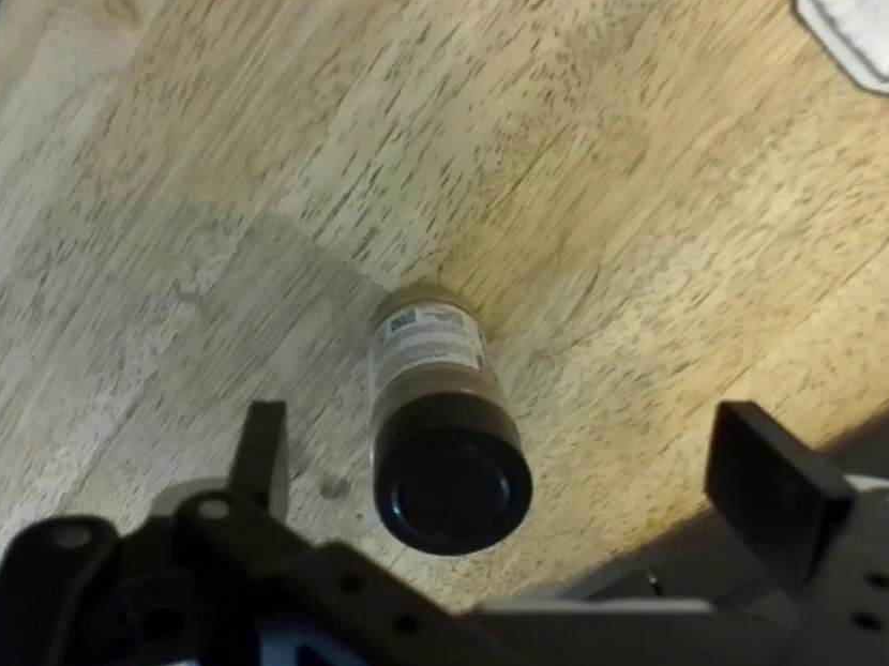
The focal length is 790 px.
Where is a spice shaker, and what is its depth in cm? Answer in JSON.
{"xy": [451, 421], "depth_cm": 21.2}
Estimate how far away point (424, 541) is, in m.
0.222
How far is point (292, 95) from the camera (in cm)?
26.9
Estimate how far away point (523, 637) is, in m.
0.091
